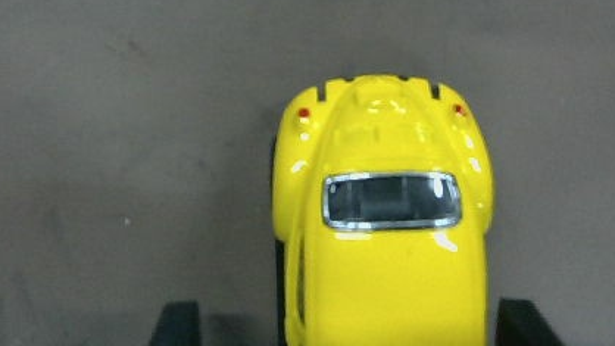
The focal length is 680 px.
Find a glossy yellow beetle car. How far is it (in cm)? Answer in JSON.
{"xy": [383, 171], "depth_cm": 13.2}
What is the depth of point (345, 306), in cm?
12.5
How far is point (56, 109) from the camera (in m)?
0.160
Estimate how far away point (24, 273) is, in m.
0.166
